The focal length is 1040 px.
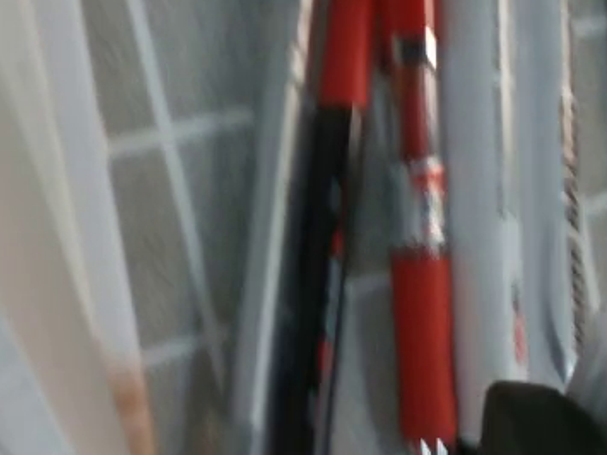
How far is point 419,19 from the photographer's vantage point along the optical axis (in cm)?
20.0

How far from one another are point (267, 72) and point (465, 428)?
0.263 feet

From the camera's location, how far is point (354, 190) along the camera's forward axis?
202 millimetres

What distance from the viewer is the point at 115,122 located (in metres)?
0.18

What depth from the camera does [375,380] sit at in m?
0.21

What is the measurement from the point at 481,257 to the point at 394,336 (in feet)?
0.08

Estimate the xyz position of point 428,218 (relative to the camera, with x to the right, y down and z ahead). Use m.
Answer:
(0.024, -0.002, 0.205)

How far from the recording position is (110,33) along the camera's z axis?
0.18 meters

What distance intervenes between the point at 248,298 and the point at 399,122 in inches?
1.80

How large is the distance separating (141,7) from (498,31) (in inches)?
2.71

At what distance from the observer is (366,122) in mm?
208

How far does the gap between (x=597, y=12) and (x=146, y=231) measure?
0.11 meters

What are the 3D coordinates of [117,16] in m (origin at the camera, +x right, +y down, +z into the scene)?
(-0.033, -0.037, 0.182)

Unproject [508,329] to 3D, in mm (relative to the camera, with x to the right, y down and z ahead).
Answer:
(40, 20, 206)

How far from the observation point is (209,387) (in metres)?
0.20

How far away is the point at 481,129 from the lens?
8.02 inches

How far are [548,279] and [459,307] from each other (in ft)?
0.06

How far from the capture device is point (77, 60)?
0.583 ft
